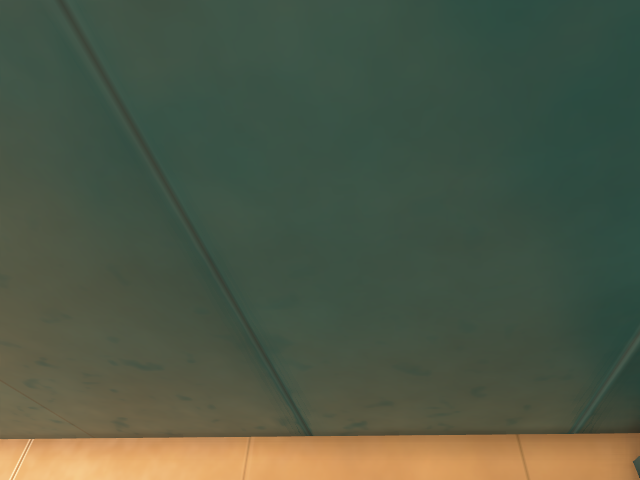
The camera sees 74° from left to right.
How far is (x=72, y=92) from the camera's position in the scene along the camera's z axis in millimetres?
277

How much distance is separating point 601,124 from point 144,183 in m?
0.327

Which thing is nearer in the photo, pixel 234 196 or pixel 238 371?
pixel 234 196

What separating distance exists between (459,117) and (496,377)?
390 mm

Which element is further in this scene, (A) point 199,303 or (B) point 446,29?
(A) point 199,303

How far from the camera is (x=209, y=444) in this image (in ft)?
2.490

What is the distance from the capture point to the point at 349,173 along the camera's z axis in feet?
1.030

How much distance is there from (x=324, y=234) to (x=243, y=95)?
0.137m

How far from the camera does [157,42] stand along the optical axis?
0.251 metres

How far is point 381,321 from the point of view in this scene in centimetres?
45.8

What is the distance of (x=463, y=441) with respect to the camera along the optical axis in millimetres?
685

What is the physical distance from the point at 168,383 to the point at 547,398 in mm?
528

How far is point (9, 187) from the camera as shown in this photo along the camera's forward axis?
0.342 m

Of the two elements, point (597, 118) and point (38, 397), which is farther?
point (38, 397)

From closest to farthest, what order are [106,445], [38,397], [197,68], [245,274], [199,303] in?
[197,68], [245,274], [199,303], [38,397], [106,445]

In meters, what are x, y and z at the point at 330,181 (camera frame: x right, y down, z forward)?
(0.008, -0.044, 0.320)

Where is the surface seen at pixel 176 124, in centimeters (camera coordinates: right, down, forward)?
(-9.9, -8.0, 29.1)

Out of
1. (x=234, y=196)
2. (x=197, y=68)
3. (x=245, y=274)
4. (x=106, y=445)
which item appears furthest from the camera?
(x=106, y=445)

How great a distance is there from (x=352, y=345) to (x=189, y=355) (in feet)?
0.690

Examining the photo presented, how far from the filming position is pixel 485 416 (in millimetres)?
632

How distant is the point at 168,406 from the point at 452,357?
1.471ft

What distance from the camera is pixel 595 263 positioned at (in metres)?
0.372

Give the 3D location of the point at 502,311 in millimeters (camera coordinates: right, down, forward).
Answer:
(187, 73, 432)
